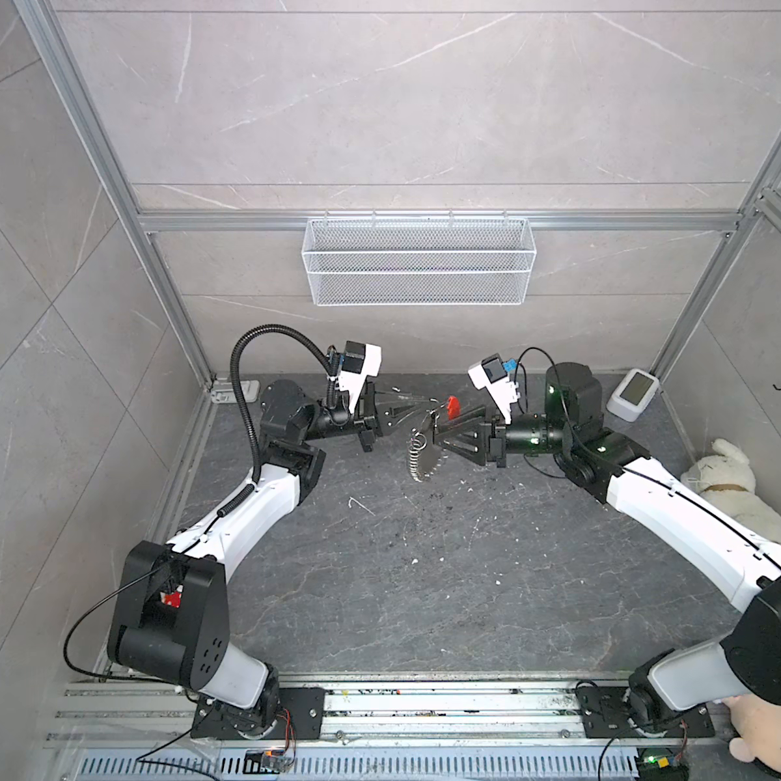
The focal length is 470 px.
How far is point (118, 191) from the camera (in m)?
0.88
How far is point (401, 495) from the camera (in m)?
1.01
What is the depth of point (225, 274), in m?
1.05
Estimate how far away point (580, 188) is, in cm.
90.5
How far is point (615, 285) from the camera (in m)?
1.07
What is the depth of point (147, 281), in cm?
101.6
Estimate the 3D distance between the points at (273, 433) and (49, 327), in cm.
45.0
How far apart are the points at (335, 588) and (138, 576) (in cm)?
48.3
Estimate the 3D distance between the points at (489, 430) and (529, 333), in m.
0.61
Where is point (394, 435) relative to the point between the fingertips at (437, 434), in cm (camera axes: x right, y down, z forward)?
-6.3, 0.0, -2.0
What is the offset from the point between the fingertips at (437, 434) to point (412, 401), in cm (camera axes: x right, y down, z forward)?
-3.7, -4.7, -4.7
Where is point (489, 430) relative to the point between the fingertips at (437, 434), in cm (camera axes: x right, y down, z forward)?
6.8, -0.8, -6.2
